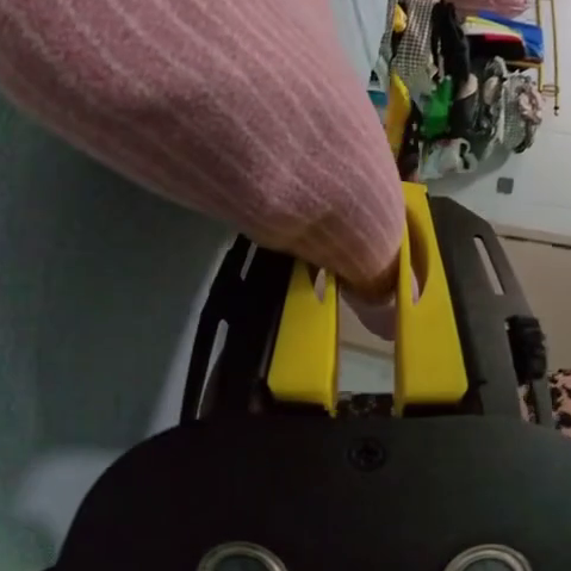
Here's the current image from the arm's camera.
pixel (x=182, y=306) depth from viewpoint:
1.1ft
straight-line distance pixel (x=445, y=156) to pixel (x=463, y=193):
1.6ft
pixel (x=445, y=156) observed depth:
5.9ft
pixel (x=551, y=222) depth from viewpoint:
6.2ft
pixel (x=535, y=33) camera depth:
4.6ft
